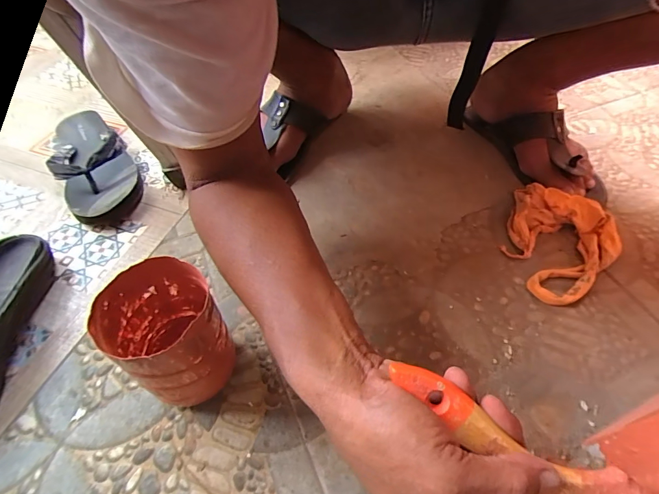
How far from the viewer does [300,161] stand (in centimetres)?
58.0

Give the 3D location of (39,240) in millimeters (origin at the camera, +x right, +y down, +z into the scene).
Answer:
(-335, -7, 439)

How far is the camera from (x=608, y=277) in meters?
0.455

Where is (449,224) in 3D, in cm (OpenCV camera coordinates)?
(15.8, -3.0, 50.4)

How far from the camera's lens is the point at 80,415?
1.169ft

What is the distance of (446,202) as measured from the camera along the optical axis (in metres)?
0.528

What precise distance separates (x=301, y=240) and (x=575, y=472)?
0.225m

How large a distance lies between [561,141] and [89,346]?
0.643 meters

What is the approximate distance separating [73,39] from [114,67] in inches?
6.42

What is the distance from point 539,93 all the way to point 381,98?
0.268 m

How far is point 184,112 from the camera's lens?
27.5 cm

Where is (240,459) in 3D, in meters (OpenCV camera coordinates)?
(-0.078, 0.188, 0.335)

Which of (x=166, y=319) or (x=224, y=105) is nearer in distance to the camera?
(x=224, y=105)

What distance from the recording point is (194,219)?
13.02 inches

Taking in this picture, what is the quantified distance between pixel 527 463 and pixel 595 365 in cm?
26.0

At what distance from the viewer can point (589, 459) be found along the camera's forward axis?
321 mm

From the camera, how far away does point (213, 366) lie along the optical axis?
32.5 cm

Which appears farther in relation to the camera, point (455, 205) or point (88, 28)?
point (455, 205)

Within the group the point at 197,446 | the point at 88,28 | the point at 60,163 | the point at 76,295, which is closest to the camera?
the point at 88,28

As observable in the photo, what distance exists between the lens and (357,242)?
49.0 centimetres

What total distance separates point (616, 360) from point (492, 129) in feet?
1.203

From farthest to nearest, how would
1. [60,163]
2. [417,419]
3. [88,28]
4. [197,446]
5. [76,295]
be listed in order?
[60,163] → [76,295] → [197,446] → [88,28] → [417,419]
